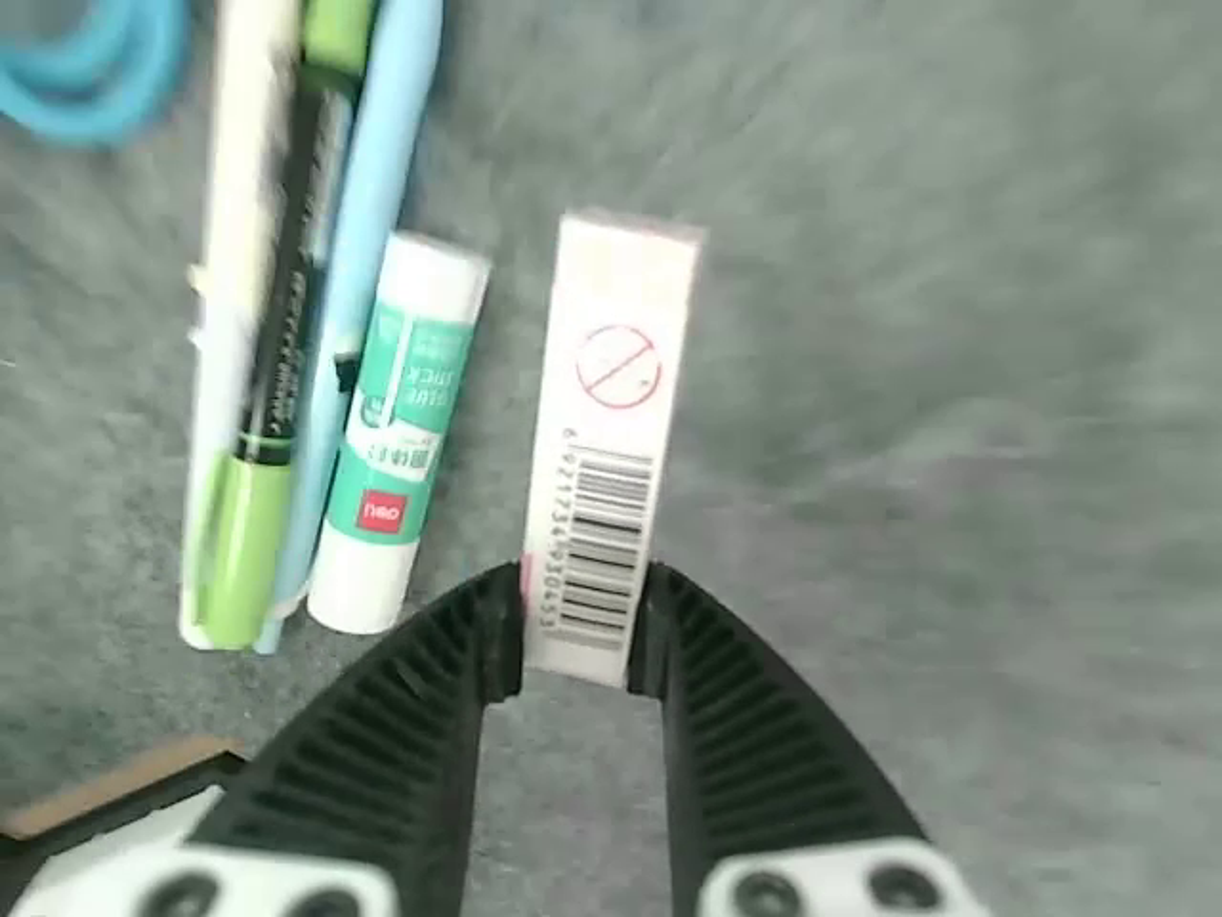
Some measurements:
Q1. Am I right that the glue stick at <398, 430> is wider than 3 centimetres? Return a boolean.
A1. false

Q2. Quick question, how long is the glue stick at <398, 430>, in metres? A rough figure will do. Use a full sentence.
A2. The estimate for the length of the glue stick at <398, 430> is 0.09 metres.

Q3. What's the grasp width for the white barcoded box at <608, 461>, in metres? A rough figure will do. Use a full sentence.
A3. The real-world width of the white barcoded box at <608, 461> is close to 0.02 metres.

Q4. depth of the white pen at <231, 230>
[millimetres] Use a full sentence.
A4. The camera sees the white pen at <231, 230> at a depth of 168 millimetres.

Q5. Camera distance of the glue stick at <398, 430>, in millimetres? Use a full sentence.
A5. The distance from the camera to the glue stick at <398, 430> is 175 millimetres.

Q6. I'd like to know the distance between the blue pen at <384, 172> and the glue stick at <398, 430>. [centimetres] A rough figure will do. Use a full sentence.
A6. The direct distance between the blue pen at <384, 172> and the glue stick at <398, 430> works out to 5 centimetres.

